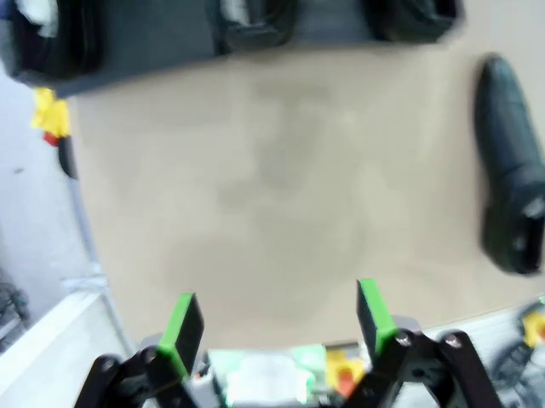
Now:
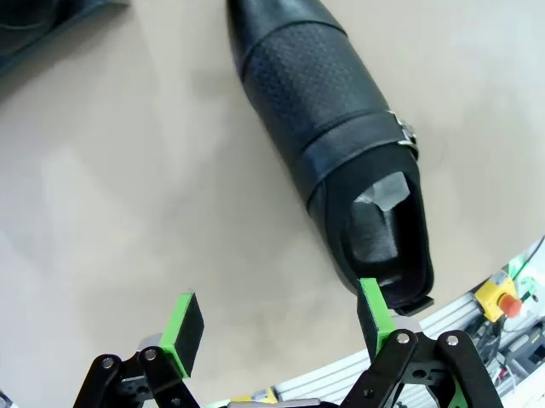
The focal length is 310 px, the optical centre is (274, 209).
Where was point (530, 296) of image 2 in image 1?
out of view
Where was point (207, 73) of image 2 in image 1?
[452, 116]
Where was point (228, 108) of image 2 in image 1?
[457, 142]
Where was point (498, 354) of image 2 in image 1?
[518, 384]
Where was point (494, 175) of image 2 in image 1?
out of view
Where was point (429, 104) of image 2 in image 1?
out of view
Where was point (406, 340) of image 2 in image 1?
on the gripper
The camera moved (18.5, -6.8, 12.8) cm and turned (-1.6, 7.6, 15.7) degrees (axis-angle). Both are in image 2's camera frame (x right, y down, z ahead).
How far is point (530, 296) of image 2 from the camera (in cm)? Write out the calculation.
Match in image 1: out of view, so can't triangulate
Depth by eye: about 48.4 cm
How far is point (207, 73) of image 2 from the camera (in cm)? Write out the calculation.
Match in image 1: (452, 116)
Lens distortion: too large to triangulate
Depth by eye: about 21.6 cm
